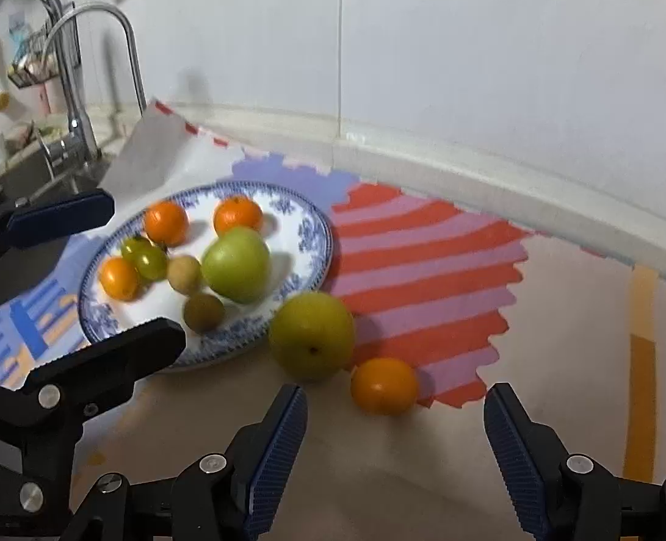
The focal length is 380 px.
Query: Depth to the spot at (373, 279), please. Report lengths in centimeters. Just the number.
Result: 27.2
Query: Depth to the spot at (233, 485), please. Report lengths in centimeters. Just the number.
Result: 7.2
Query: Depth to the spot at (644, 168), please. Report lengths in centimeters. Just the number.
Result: 21.5
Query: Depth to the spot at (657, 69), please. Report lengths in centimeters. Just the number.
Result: 16.6
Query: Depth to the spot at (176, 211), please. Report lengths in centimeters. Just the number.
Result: 30.1
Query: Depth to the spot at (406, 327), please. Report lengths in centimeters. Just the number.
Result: 23.7
